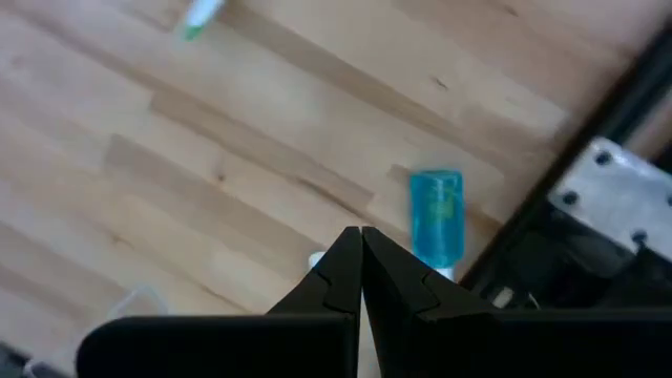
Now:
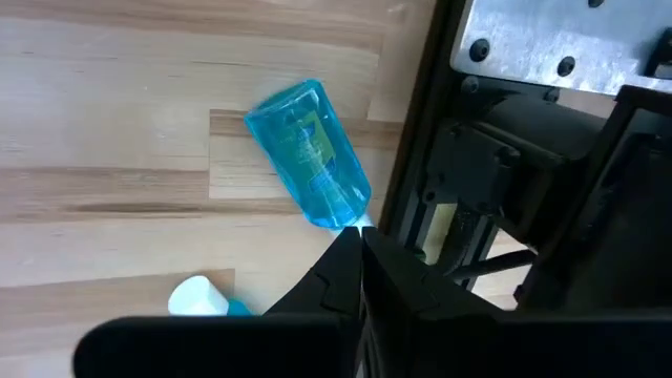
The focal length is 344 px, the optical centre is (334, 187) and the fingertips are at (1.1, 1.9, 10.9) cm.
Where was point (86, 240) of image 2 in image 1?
[292, 198]
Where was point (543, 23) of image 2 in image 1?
[625, 201]
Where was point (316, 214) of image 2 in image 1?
[422, 250]
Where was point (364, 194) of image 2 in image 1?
[458, 253]
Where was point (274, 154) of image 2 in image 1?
[417, 201]
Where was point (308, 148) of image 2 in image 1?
[437, 207]
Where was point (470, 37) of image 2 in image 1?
[566, 187]
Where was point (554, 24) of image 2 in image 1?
[635, 207]
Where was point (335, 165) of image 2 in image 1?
[448, 223]
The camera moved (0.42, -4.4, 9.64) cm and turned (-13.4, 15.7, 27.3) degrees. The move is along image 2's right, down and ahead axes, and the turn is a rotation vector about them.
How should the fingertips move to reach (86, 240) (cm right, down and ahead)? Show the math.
Same point in image 1: (292, 198)
Lens distortion: small
Without the rotation = (292, 198) rotated by (13.4, -15.7, -27.3) degrees = (184, 161)
Disparity in x = 184 - 86 = 98 px
Pixels from centre = 184 - 334 = -150 px
Depth = (focal length * move right - pixels from centre * move ahead) / disparity = (344 * 0.42 - (-150) * 9.64) / 98 = (144.48 - (-1446)) / 98 = 1590.48 / 98 = 16.2 cm
Right of the camera = (x - centre x) * depth / focal length = (86 - 334) * 16.2 / 344 = -11.7 cm
Down from the camera = (y - centre y) * depth / focal length = (240 - 187) * 16.2 / 344 = 2.5 cm
Offset = (right, down, depth) - fingertips = (-11.7, 2.5, 16.2) - (1.1, 1.9, 10.9) = (-12.8, 0.6, 5.3) cm
If I closed now, would that point be between the fingertips? no
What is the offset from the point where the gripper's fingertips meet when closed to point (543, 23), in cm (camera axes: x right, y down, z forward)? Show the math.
Same point in image 1: (625, 201)
Lens distortion: small
Without the rotation = (625, 201) rotated by (13.4, -15.7, -27.3) degrees = (465, 25)
Disparity in x = 465 - 543 = -78 px
Pixels from centre = 465 - 334 = 131 px
Depth = (focal length * move right - pixels from centre * move ahead) / disparity = (344 * 0.42 - 131 * 9.64) / (-78) = (144.48 - 1262.84) / (-78) = -1118.36 / (-78) = 14.3 cm
Right of the camera ≈ 8.8 cm
Down from the camera ≈ -7.0 cm
Offset = (right, down, depth) - fingertips = (8.8, -7.0, 14.3) - (1.1, 1.9, 10.9) = (7.7, -8.9, 3.4) cm
If I closed now, would that point be between the fingertips? no
